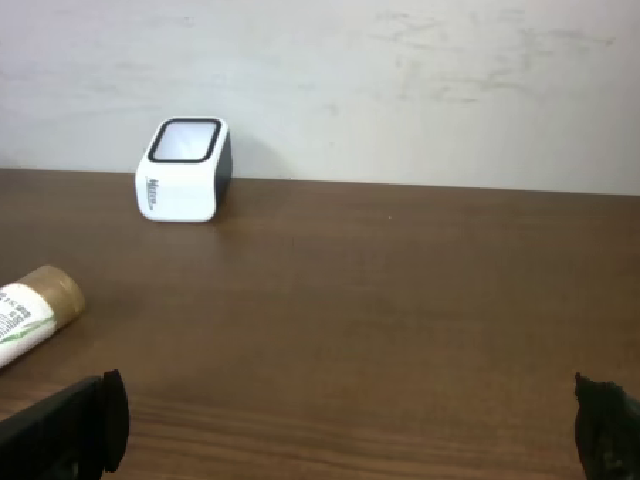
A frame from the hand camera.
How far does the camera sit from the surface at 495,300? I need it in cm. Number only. 39.9
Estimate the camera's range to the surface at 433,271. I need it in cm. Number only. 43.9
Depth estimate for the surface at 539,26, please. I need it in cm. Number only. 50.6
